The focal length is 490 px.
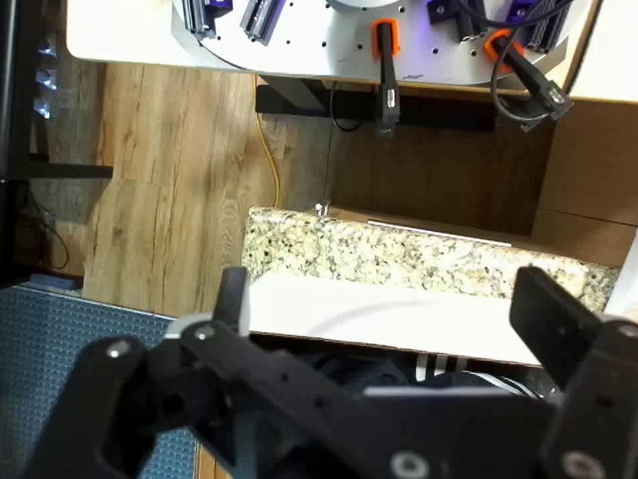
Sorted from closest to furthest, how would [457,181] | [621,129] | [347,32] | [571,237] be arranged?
[347,32]
[621,129]
[571,237]
[457,181]

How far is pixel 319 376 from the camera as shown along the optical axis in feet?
0.31

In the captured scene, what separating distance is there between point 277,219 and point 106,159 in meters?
1.17

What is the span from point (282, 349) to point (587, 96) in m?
0.42

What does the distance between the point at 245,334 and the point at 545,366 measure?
0.09 metres

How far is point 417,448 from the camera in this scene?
0.240ft

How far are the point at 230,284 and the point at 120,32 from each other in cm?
53.8

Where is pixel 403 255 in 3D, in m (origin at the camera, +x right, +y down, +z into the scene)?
(0.108, 0.021, 0.634)

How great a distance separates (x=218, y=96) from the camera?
59.31 inches

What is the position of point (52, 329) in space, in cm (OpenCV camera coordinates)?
(-92.3, 31.2, 163.7)

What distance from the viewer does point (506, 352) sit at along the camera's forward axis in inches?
16.16

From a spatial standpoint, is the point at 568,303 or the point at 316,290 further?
the point at 316,290

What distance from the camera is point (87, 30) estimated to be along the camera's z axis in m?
0.57

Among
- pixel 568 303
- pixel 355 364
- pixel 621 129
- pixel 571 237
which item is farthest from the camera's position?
pixel 571 237

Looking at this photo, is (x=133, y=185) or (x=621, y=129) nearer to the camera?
(x=621, y=129)

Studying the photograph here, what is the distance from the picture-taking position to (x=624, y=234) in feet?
2.90

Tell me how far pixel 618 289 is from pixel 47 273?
1.63 metres

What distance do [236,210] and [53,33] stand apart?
82.4 cm

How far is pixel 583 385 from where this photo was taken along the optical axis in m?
0.09

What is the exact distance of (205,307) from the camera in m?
1.61

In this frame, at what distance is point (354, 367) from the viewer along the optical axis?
466 mm

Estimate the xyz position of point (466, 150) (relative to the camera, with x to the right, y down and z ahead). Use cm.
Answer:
(42.7, -26.0, 144.0)
